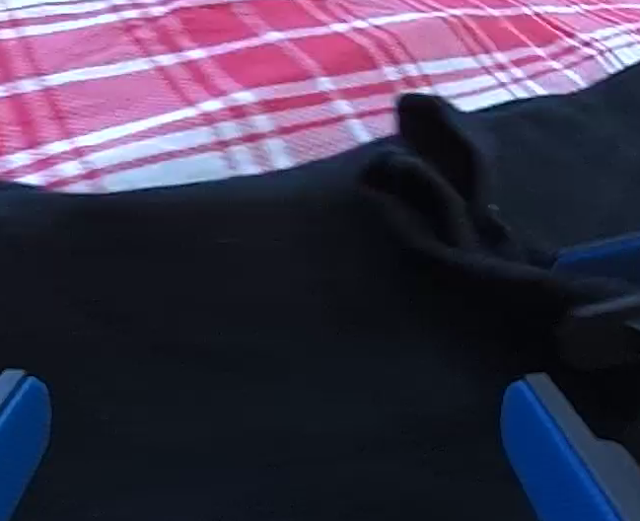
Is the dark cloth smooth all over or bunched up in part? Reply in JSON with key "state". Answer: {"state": "bunched up in part"}
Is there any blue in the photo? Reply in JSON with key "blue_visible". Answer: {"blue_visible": true}
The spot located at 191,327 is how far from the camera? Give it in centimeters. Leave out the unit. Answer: 14.8
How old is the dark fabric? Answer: Can't tell from the photo.
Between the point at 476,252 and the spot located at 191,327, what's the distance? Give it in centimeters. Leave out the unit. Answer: 8.7
